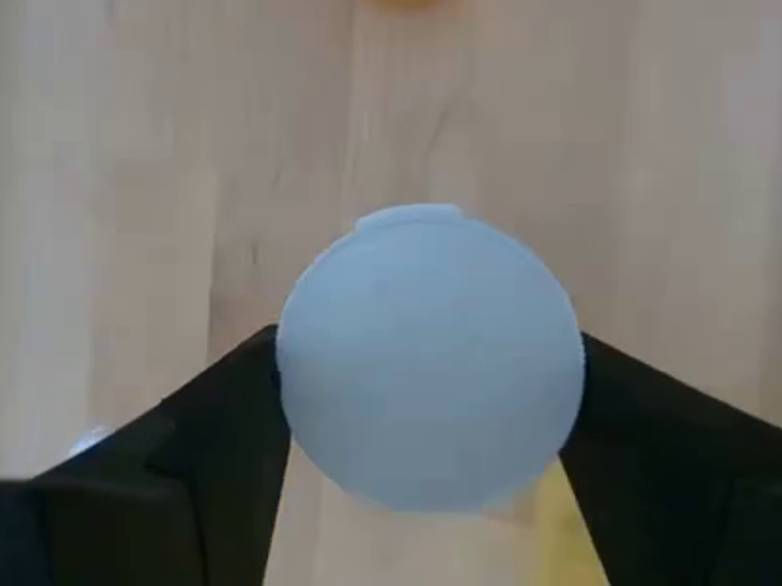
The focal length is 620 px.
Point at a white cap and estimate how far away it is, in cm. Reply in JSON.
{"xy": [430, 357], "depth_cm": 8.8}
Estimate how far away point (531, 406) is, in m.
0.087
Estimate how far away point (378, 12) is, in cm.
21.5
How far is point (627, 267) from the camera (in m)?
0.202
